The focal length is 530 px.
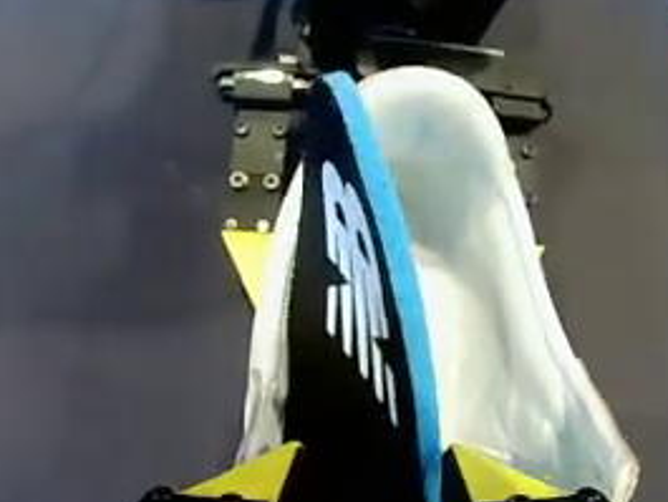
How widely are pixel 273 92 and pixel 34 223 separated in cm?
14.7

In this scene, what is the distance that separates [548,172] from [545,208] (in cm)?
2.1

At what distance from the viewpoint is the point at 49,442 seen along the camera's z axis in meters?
0.20

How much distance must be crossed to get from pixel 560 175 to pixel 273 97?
15.6 centimetres

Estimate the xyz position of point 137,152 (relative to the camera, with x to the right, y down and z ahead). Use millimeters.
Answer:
(-101, -50, 255)

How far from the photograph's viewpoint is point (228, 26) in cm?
28.5

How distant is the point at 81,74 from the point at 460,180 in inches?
9.49

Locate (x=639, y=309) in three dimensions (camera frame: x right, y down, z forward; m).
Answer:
(0.151, 0.029, 0.231)

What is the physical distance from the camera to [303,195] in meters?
0.14

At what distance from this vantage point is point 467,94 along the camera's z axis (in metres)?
0.13

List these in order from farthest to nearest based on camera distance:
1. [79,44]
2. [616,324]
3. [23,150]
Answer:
[79,44]
[23,150]
[616,324]

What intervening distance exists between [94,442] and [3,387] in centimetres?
5.6

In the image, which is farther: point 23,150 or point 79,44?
point 79,44

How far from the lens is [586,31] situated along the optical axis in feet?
0.97

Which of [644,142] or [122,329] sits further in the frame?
[644,142]

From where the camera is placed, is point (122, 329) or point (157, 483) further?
point (122, 329)

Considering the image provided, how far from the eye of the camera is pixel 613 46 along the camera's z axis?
293 millimetres

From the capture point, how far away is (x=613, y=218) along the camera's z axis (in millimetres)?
249

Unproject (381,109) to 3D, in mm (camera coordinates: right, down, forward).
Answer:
(12, -36, 130)

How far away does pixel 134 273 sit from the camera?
9.16 inches

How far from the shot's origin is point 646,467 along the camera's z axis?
0.20 metres

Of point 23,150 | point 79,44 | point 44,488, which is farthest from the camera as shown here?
point 79,44

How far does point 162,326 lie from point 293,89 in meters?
0.12
